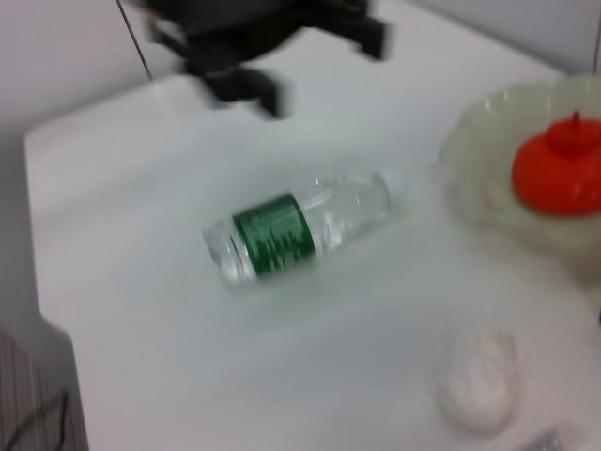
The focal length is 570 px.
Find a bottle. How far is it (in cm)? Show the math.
Pixel: (305, 223)
Edge pixels: (215, 262), (398, 180)
Size in the image = sqrt((398 - 215)^2 + (262 - 180)^2) = 201 px
Real size ≈ 17.3 cm
Distance = focal length * real size / size in the image = 570 * 17.3 / 201 = 49.1 cm
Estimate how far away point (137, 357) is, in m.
0.458
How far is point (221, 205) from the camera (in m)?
0.586
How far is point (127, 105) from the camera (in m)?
0.807
